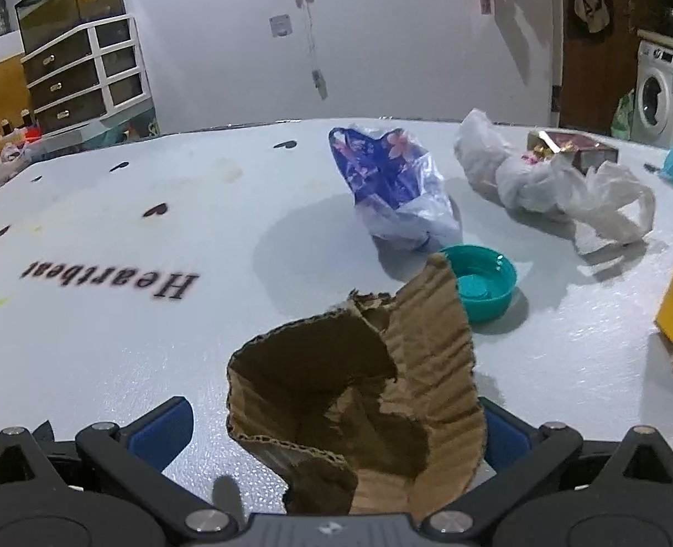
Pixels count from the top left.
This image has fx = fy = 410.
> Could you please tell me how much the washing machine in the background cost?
Sorry, I can't tell from a photo.
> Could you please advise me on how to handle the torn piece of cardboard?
Please grip it gently, as squeezing too hard could crush or tear it further.
> Quick check: how far is the crumpled white plastic bag @ column 541, row 183 from the dark red box @ column 574, row 147 in cm? Number only.
12.8
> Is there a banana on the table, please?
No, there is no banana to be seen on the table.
